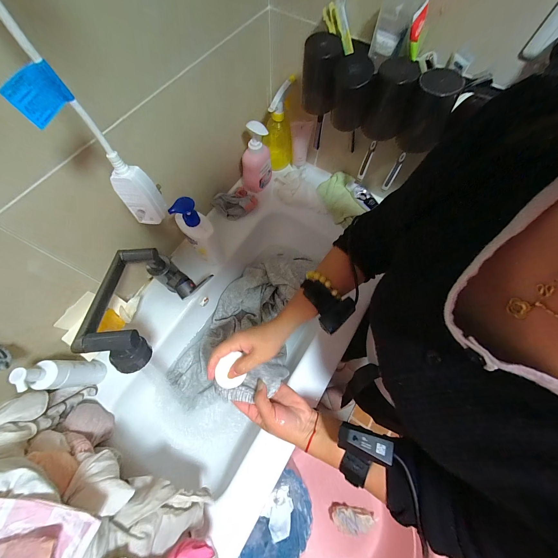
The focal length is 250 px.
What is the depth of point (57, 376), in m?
0.41
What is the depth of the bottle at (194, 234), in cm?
52.6
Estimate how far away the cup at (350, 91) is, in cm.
42.8
